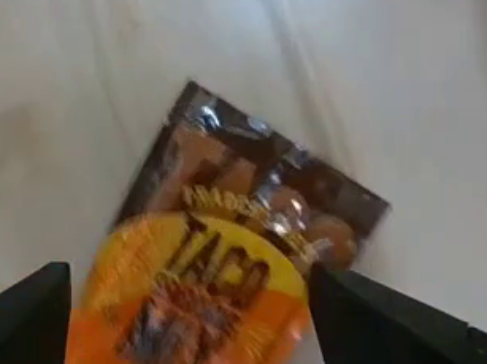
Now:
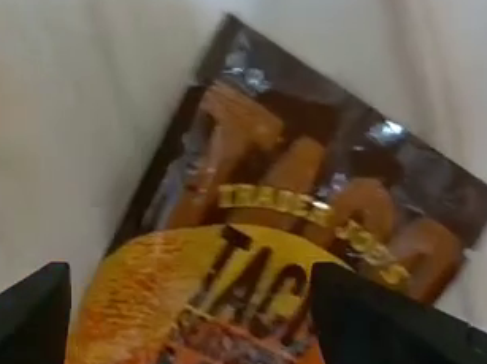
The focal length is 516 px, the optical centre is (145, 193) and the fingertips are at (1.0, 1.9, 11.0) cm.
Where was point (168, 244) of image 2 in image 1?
[151, 227]
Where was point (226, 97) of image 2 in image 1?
[187, 132]
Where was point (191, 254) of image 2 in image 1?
[166, 234]
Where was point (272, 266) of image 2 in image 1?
[222, 246]
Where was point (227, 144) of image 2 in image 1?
[188, 161]
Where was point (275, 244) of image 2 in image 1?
[223, 230]
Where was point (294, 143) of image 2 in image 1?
[234, 162]
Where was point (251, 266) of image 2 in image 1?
[207, 245]
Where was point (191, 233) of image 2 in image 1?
[165, 220]
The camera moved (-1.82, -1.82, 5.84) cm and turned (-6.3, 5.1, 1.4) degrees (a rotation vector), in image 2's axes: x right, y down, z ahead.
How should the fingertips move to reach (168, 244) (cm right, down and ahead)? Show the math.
Match in image 1: (151, 227)
Lens distortion: small
Corrected for the turn = (151, 227) rotated by (6.3, -5.1, -1.4) degrees = (105, 171)
Disparity in y = 171 − 244 = -73 px
Pixels from centre = 171 − 193 = -22 px
Depth = (focal length × move down − pixels from centre × move ahead) ÷ disparity = (516 × (-1.82) − (-22) × 5.84) ÷ (-73) = (-939.12 − (-128.48)) ÷ (-73) = -810.64 ÷ (-73) = 11.1 cm
Right of the camera = (x − centre x) × depth ÷ focal length = (168 − 145) × 11.1 ÷ 516 = 0.5 cm
Down from the camera = (y − centre y) × depth ÷ focal length = (244 − 193) × 11.1 ÷ 516 = 1.1 cm
Offset = (right, down, depth) − fingertips = (0.5, 1.1, 11.1) − (1.0, 1.9, 11.0) = (-0.5, -0.8, 0.1) cm
Between the fingers? yes
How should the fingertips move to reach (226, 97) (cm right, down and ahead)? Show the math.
Match in image 1: (187, 132)
Lens distortion: small
Corrected for the turn = (187, 132) rotated by (6.3, -5.1, -1.4) degrees = (139, 73)
Disparity in x = 139 − 226 = -87 px
Pixels from centre = 139 − 145 = -6 px
Depth = (focal length × move right − pixels from centre × move ahead) ÷ disparity = (516 × (-1.82) − (-6) × 5.84) ÷ (-87) = (-939.12 − (-35.04)) ÷ (-87) = -904.08 ÷ (-87) = 10.4 cm
Right of the camera = (x − centre x) × depth ÷ focal length = (226 − 145) × 10.4 ÷ 516 = 1.6 cm
Down from the camera = (y − centre y) × depth ÷ focal length = (97 − 193) × 10.4 ÷ 516 = -1.9 cm
Offset = (right, down, depth) − fingertips = (1.6, -1.9, 10.4) − (1.0, 1.9, 11.0) = (0.6, -3.8, -0.6) cm
Between the fingers? no
